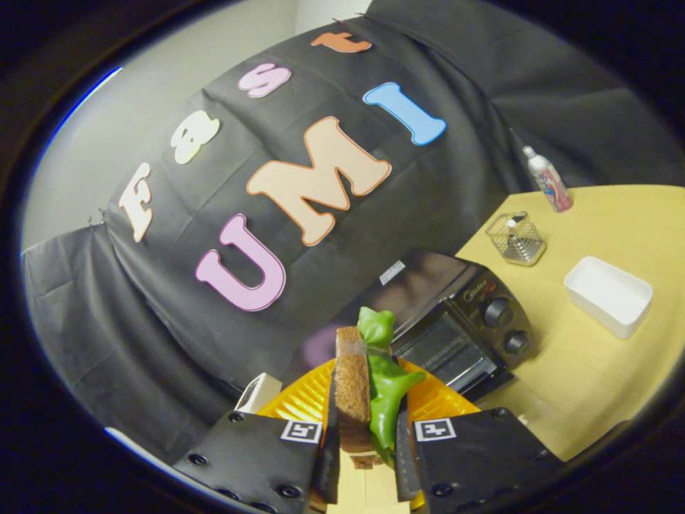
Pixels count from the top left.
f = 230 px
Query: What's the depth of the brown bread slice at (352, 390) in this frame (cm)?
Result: 9 cm.
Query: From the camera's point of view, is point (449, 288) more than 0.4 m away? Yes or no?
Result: No.
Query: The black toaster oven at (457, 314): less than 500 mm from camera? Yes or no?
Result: Yes.
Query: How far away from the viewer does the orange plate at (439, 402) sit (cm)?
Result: 8 cm.
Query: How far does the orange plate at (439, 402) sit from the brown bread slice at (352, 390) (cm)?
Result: 4 cm.
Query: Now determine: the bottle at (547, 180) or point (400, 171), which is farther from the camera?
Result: Point (400, 171).
